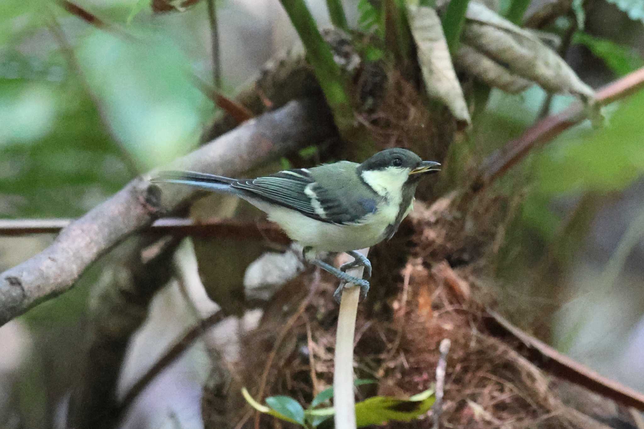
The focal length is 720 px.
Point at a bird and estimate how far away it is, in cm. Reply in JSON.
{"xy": [330, 204], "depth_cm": 33.6}
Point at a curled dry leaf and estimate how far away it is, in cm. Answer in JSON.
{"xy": [437, 61], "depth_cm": 37.9}
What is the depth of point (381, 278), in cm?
40.7
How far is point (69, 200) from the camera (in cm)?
47.2
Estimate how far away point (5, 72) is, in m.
0.413
